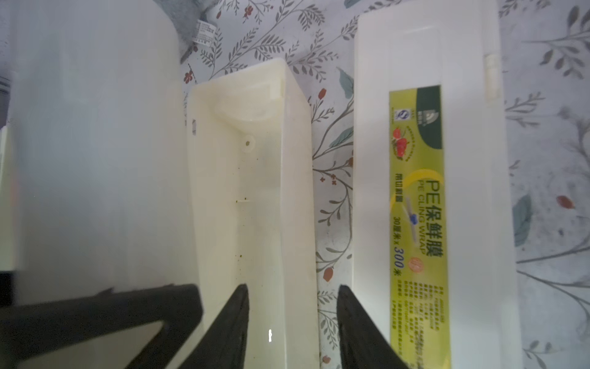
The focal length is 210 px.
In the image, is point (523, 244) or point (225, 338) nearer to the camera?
point (225, 338)

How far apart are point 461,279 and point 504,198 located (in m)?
0.05

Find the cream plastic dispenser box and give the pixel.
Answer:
(248, 198)

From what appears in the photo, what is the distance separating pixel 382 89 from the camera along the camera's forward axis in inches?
5.64

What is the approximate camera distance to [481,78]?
124mm

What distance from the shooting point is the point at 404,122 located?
135 millimetres

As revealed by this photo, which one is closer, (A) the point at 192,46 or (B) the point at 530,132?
(B) the point at 530,132

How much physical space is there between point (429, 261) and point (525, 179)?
0.09 meters

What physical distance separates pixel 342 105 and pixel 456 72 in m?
0.08

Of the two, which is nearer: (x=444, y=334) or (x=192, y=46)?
(x=444, y=334)

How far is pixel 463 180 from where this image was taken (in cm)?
12.0

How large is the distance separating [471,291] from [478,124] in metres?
0.09

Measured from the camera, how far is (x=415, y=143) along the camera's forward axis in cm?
13.1

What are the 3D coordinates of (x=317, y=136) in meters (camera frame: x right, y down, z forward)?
(0.024, -0.039, 0.192)

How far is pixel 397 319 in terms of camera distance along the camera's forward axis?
0.404 feet

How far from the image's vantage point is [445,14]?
135 mm

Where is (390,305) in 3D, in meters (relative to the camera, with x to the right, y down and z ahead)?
(0.060, 0.070, 0.125)

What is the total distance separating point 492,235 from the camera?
4.49 inches
